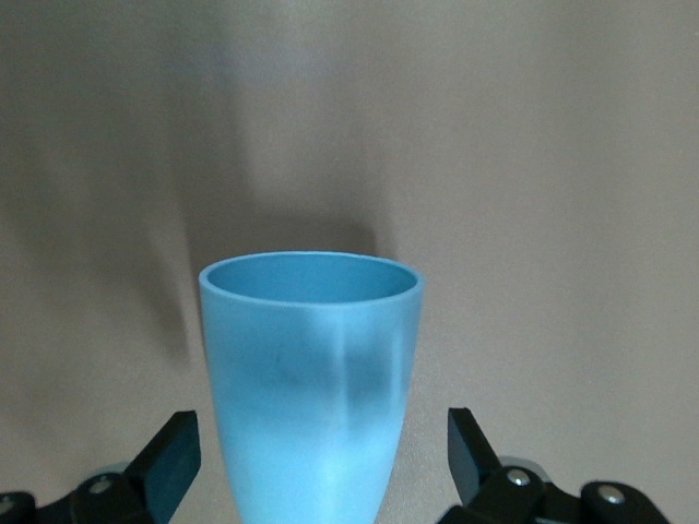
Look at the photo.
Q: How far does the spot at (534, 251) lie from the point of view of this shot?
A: 20.4 cm or so.
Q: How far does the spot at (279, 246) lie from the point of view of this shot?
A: 18.7 cm or so.
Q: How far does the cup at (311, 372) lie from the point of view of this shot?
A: 12.2 cm or so.
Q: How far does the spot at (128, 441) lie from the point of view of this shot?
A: 18.7 cm or so.
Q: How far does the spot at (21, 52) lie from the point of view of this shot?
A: 16.3 cm or so.
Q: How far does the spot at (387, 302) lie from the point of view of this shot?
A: 13.3 cm or so.
